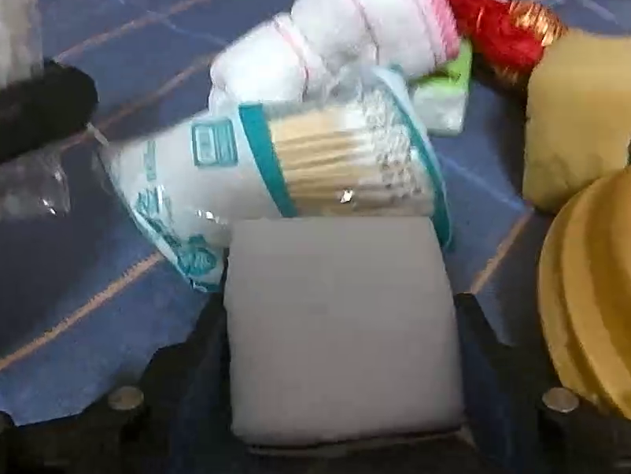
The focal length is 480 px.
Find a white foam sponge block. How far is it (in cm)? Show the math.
Location: (344, 346)
Endpoints: (229, 336), (455, 323)
Apparent span = sqrt((455 - 229)**2 + (336 - 323)**2) = 226 px
Actual span ~ 5.2 cm
Depth = focal length * actual span / apparent span = 480 * 5.2 / 226 = 11.0 cm
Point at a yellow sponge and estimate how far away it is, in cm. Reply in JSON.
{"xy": [589, 94], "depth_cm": 14.5}
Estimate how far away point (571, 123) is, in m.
0.151
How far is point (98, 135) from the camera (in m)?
0.208
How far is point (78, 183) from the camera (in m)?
0.183
